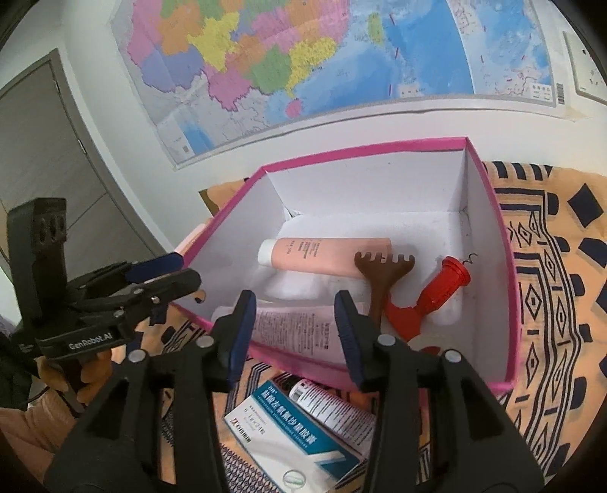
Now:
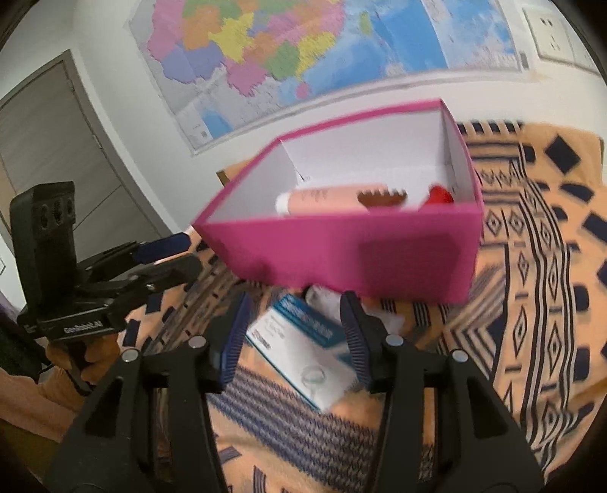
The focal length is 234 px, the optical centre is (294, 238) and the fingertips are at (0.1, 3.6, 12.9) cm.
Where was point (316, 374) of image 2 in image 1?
[296, 477]
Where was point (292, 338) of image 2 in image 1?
[273, 436]
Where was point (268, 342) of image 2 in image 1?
[247, 435]
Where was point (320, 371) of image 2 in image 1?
[300, 475]
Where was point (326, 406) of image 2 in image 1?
out of view
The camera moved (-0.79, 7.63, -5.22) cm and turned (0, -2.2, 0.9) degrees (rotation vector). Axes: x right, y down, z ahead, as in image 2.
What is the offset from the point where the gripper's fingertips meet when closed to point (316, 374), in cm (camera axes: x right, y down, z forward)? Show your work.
Same point in image 1: (296, 477)
Lens distortion: too large to triangulate
Estimated depth ≈ 15.7 cm
Right of the camera ≈ 1.7 cm
Down from the camera ≈ 10.5 cm
From the fingertips = (right, down, depth) - fingertips = (1.7, 10.5, 15.7) - (0.1, 3.6, 12.9) = (1.6, 6.9, 2.8) cm
Would the fingertips close on that exact spot? no
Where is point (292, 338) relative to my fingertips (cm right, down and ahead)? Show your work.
Same point in image 1: (273, 436)
Lens distortion: too large to triangulate
Estimated depth ≈ 19.3 cm
Right of the camera ≈ -0.1 cm
Down from the camera ≈ 8.9 cm
From the fingertips = (right, down, depth) - fingertips = (-0.1, 8.9, 19.3) - (0.1, 3.6, 12.9) = (-0.2, 5.3, 6.4) cm
Would the fingertips close on that exact spot? no
